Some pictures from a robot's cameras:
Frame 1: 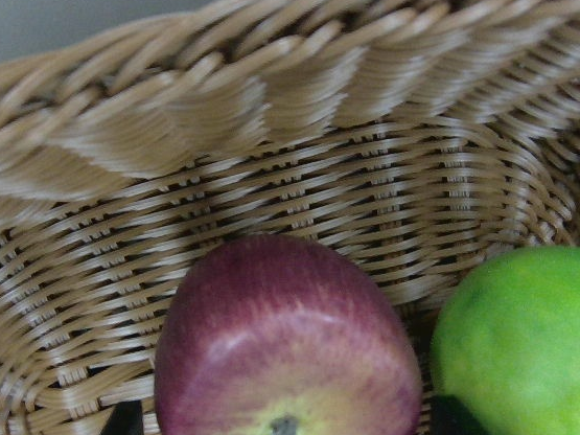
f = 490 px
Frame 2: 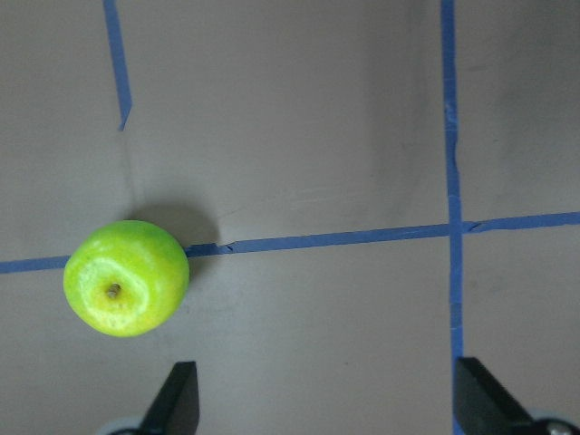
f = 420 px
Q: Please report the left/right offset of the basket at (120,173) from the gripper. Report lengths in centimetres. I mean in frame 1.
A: left: 4.9
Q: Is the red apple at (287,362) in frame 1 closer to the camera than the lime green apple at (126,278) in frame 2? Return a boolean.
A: true
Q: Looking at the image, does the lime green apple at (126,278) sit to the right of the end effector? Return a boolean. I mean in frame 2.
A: false
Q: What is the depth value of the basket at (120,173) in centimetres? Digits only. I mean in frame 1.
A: 14.3
